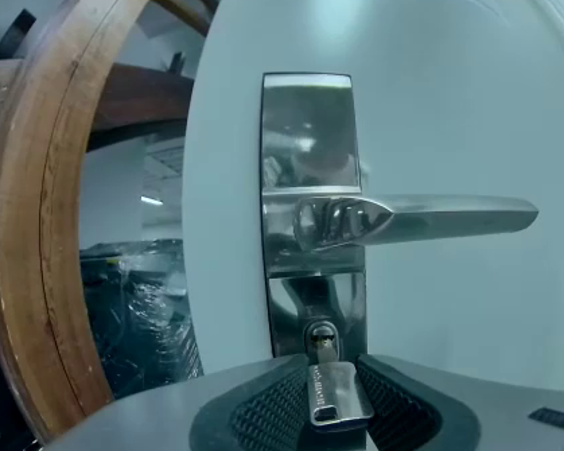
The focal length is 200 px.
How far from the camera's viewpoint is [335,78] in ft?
0.454

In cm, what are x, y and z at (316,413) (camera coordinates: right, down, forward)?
(1.3, 9.3, 7.5)

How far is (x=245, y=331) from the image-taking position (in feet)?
0.410

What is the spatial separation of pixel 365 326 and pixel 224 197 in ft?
0.418

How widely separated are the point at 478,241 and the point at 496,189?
2.23 inches

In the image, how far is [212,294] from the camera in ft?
0.427

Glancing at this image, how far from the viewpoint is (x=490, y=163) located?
0.409ft

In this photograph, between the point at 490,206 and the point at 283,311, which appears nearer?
the point at 490,206

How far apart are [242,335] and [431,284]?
142mm

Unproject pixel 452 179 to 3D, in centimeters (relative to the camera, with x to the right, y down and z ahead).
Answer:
(13.2, -4.2, 12.6)

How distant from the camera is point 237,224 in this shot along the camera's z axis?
13.3 centimetres

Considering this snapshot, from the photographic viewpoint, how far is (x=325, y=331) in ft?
0.399

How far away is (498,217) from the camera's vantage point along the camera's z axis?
2.61 inches

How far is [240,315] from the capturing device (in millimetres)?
126

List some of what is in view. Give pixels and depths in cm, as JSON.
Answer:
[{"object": "silver lock plate", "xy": [311, 159], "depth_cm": 13.0}, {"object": "keyhole", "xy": [323, 339], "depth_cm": 12.0}, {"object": "lever handle", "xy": [435, 218], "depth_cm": 7.6}, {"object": "small silver key", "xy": [337, 391], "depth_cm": 8.1}]

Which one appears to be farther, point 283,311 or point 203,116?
point 203,116

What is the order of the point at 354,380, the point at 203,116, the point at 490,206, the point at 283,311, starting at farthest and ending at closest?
the point at 203,116 > the point at 283,311 > the point at 354,380 > the point at 490,206

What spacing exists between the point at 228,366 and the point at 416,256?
15.8 centimetres
